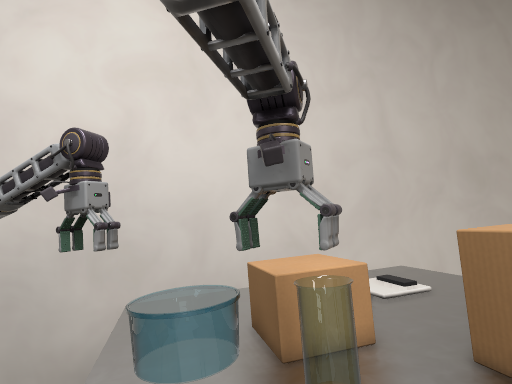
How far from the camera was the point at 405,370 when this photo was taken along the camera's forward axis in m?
0.51

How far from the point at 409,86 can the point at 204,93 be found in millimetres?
1300

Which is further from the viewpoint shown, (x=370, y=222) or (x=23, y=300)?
(x=370, y=222)

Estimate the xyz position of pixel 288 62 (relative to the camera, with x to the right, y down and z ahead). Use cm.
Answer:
(4.1, -16.3, 39.5)

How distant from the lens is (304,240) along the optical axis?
1687mm

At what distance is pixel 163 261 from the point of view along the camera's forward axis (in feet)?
4.87

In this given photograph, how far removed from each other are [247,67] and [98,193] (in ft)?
1.60

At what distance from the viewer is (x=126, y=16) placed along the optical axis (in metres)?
1.56

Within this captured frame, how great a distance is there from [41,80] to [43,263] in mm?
821

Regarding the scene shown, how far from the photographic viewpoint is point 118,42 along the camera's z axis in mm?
1535

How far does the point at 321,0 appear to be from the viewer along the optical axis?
1.88 meters

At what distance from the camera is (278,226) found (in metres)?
1.66

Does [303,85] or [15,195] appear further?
[15,195]

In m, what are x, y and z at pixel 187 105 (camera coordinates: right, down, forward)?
(-0.348, -0.440, 1.593)

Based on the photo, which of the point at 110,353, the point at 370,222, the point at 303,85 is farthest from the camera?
the point at 370,222

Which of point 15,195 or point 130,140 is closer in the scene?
point 15,195

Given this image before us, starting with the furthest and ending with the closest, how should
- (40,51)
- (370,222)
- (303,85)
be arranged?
(370,222) → (40,51) → (303,85)

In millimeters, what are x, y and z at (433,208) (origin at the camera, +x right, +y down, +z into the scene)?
(1096, 102, 1937)

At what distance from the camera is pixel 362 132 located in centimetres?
185.6

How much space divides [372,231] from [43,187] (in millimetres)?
1598

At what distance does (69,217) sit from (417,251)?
72.36 inches

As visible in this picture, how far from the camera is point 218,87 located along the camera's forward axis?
1.65 metres

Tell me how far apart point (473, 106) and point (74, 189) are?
241.9 cm
